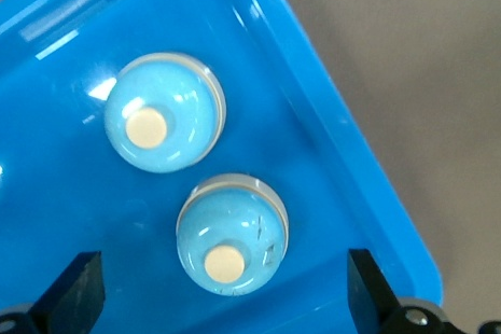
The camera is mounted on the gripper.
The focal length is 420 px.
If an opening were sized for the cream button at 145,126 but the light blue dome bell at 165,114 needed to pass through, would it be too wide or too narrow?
too narrow

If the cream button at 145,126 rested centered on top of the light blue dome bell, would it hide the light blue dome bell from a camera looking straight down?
no

